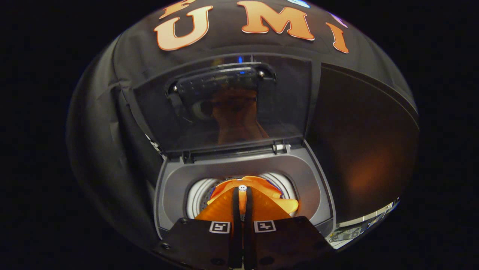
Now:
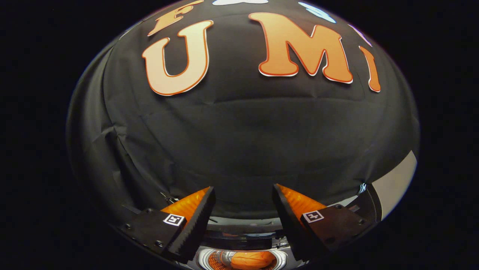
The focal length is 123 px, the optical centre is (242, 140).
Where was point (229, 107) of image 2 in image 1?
[221, 51]
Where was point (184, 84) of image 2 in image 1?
[189, 40]
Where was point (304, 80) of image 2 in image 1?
[274, 36]
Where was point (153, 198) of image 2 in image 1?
[147, 153]
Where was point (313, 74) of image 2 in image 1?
[280, 32]
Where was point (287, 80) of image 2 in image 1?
[261, 35]
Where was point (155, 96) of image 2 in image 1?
[161, 53]
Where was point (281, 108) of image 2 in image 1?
[258, 51]
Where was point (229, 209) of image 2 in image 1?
hidden
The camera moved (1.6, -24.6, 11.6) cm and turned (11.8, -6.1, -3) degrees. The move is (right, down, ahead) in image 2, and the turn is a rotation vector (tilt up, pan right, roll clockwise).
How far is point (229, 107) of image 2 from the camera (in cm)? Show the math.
Same point in image 1: (221, 51)
Lens distortion: too large to triangulate
Depth: about 38.2 cm
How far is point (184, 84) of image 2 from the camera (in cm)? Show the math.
Same point in image 1: (189, 40)
Lens distortion: too large to triangulate
Depth: about 34.0 cm
